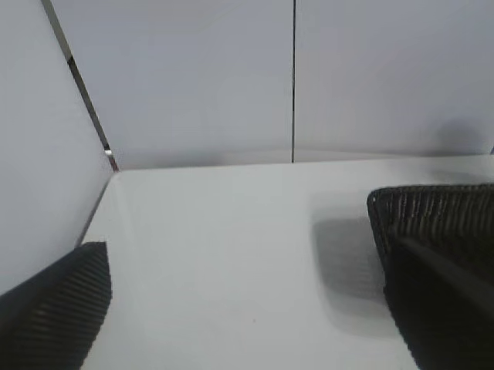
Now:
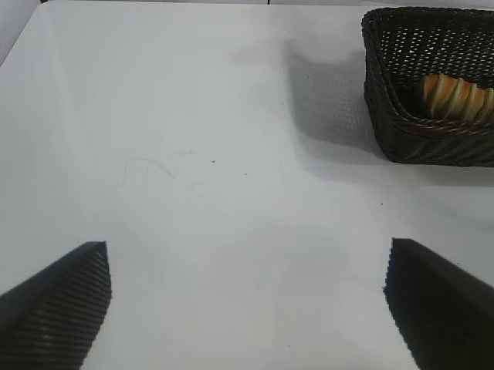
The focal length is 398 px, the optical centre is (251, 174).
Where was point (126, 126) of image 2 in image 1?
[165, 206]
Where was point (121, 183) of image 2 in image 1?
[160, 260]
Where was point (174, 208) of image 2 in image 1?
[206, 283]
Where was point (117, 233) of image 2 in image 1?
[157, 306]
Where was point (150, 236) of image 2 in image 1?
[184, 309]
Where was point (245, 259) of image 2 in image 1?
[268, 333]
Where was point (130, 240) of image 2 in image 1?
[167, 313]
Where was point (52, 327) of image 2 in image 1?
on the gripper
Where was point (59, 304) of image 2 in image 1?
on the gripper
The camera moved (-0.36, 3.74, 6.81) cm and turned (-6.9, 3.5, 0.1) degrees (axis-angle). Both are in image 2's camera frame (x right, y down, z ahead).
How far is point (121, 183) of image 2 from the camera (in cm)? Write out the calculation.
In image 1: (160, 260)
Lens distortion: small
Without the rotation = (160, 260) rotated by (6.9, -3.5, -0.1) degrees = (136, 212)
Disparity in y = 212 - 183 = 29 px
Pixels from centre = 212 - 174 = 38 px
Depth = (focal length × move down - pixels from centre × move ahead) / disparity = (398 × 3.74 - 38 × 6.81) / 29 = (1488.52 - 258.78) / 29 = 1229.74 / 29 = 42.4 cm
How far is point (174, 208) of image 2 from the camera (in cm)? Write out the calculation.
In image 1: (206, 283)
Lens distortion: small
Without the rotation = (206, 283) rotated by (6.9, -3.5, -0.1) degrees = (183, 234)
Disparity in y = 234 - 208 = 26 px
Pixels from centre = 234 - 174 = 60 px
Depth = (focal length × move down - pixels from centre × move ahead) / disparity = (398 × 3.74 - 60 × 6.81) / 26 = (1488.52 - 408.6) / 26 = 1079.92 / 26 = 41.5 cm
